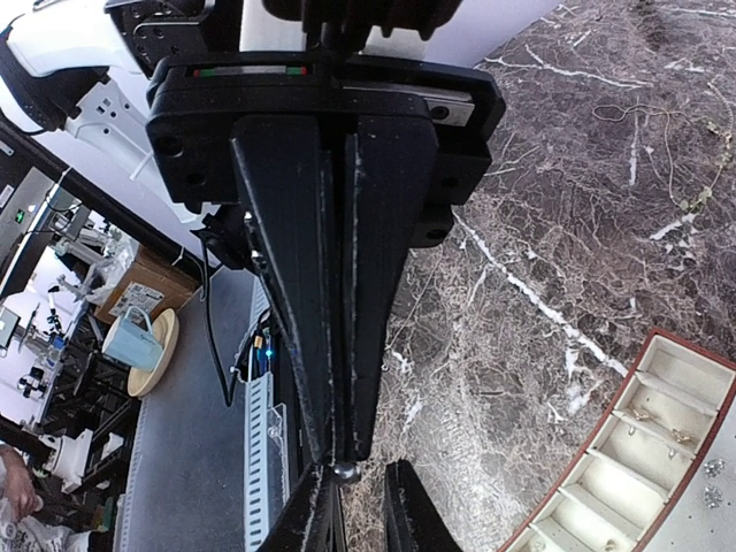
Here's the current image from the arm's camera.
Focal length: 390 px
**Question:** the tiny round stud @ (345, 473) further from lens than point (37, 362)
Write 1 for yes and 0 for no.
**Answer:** 0

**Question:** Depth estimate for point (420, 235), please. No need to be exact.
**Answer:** 14 centimetres

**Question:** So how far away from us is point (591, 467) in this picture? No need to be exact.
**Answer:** 18 centimetres

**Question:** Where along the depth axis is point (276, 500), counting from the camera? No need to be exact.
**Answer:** 32 centimetres

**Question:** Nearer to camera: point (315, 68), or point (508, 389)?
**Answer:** point (315, 68)

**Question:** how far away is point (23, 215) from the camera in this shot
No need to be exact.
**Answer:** 354 centimetres

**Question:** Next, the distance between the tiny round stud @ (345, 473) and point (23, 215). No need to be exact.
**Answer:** 536 centimetres

